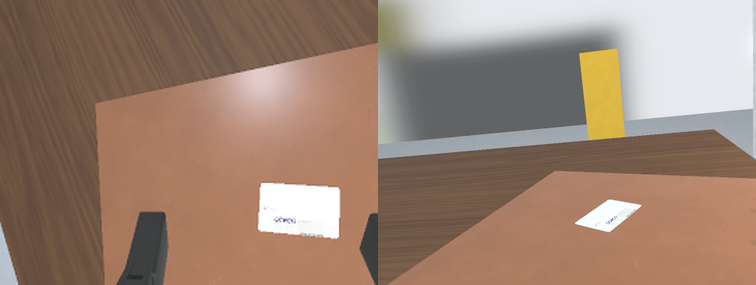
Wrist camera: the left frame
depth check: the card at (299, 210) vs the spot at (134, 70), which is farther
The spot at (134, 70).
depth check: the spot at (75, 80) vs the spot at (212, 166), which is farther
The spot at (75, 80).
I'm checking: the spot at (249, 88) further than 30 cm from the camera?
Yes.
Check whether the distance from the camera to the spot at (205, 18) exceeds 99 cm.
No.
Work out how far the spot at (169, 162) is from the camera's viewpoint.
44.8 cm.
dist the spot at (212, 166) to the card at (299, 210)?
11.1 cm.
